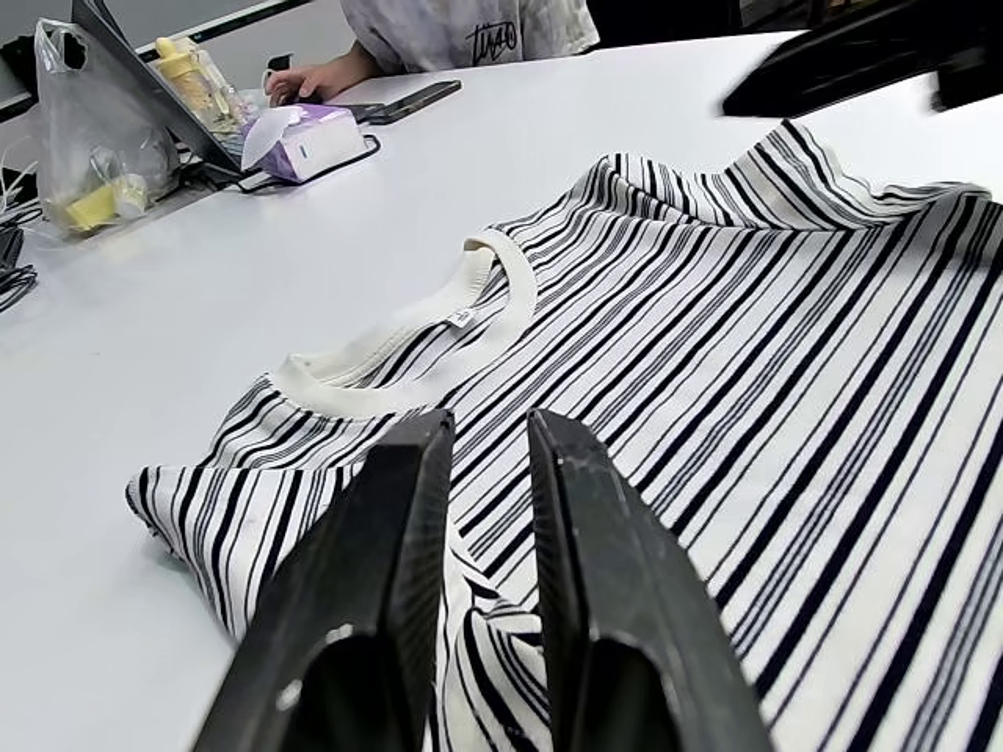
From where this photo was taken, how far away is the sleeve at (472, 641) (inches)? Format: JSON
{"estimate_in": 5.1}
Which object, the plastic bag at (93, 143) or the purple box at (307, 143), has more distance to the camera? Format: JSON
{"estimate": "plastic bag"}
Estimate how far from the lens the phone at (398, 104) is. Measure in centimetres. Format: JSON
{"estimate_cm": 71.8}
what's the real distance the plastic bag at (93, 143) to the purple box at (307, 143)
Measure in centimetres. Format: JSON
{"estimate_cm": 33.6}
